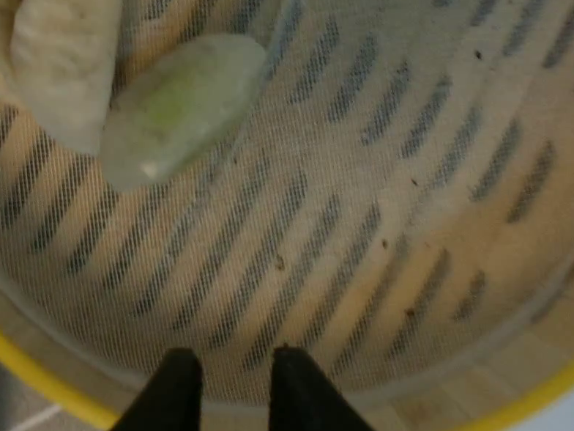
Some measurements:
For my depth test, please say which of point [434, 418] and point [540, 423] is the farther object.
Point [540, 423]
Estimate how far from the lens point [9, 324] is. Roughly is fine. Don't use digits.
Eighteen centimetres
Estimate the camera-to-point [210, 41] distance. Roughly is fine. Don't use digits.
Twenty-one centimetres
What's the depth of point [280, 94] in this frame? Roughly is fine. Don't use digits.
Twenty-two centimetres
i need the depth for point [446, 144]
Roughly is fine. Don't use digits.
Twenty-three centimetres
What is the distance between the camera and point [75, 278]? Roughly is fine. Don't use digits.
Twenty-one centimetres
